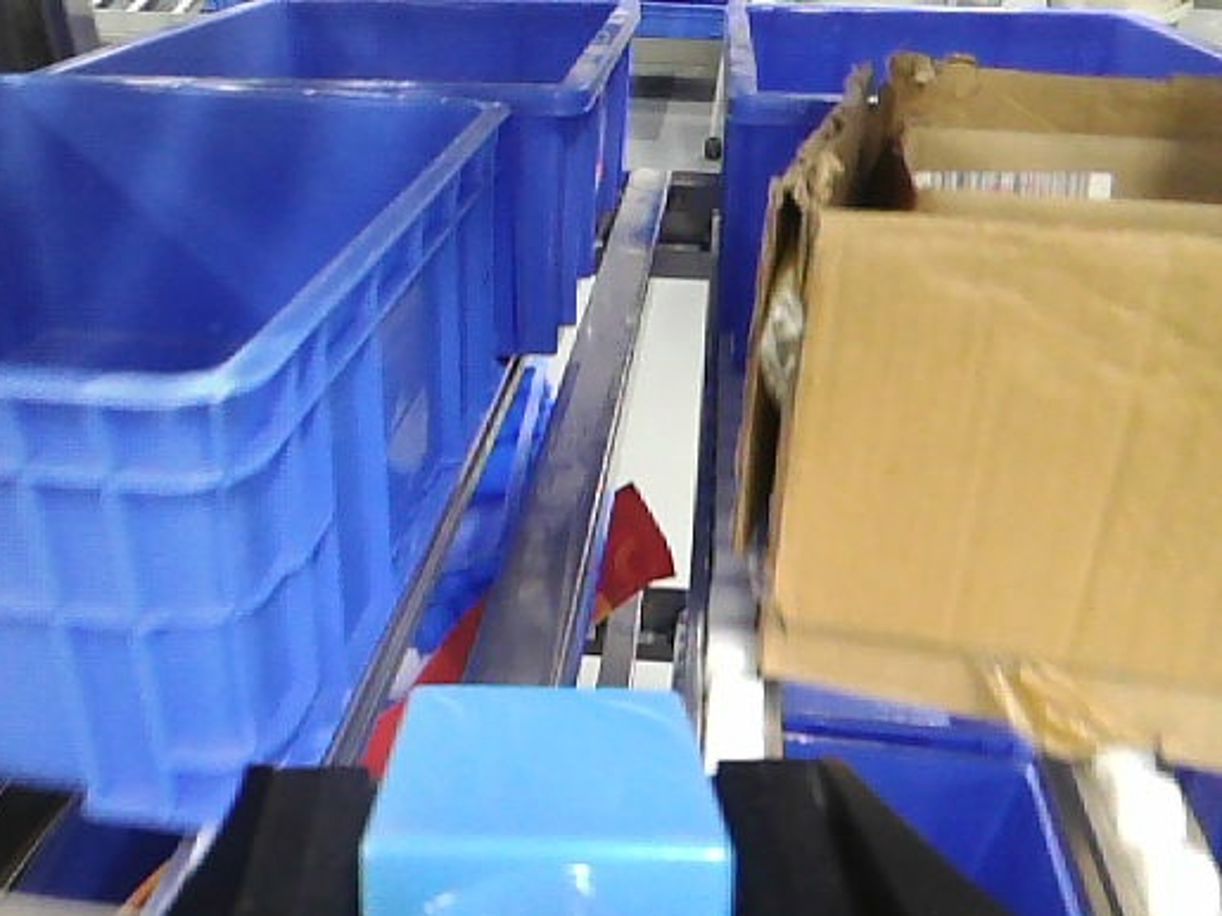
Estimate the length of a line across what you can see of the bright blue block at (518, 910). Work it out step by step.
Physical span ~ 2.9 cm
Opposite edges: (358, 909), (729, 913)
Apparent span = sqrt((729 - 358)**2 + (913 - 909)**2) = 371 px
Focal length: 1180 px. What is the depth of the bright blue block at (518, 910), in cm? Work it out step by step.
Depth = focal length * physical span / apparent span = 1180 * 2.9 / 371 = 9.2 cm
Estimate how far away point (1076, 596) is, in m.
0.43
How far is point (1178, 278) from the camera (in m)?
0.38
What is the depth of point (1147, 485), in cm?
40.7
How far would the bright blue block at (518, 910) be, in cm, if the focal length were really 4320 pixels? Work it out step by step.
Depth = focal length * physical span / apparent span = 4320 * 2.9 / 371 = 33.8 cm
